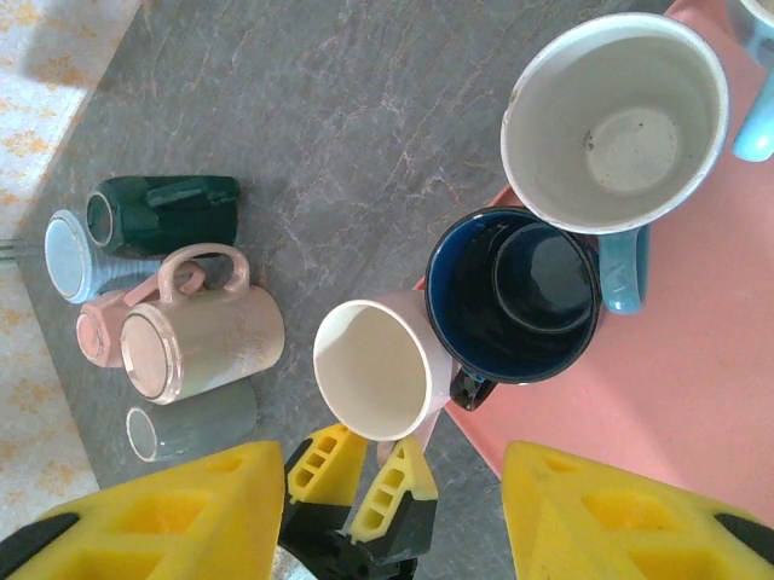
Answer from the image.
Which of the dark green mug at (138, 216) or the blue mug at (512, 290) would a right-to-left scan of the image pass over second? the dark green mug
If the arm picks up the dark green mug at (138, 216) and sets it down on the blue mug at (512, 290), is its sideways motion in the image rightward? yes
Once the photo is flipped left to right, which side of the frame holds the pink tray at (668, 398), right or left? left
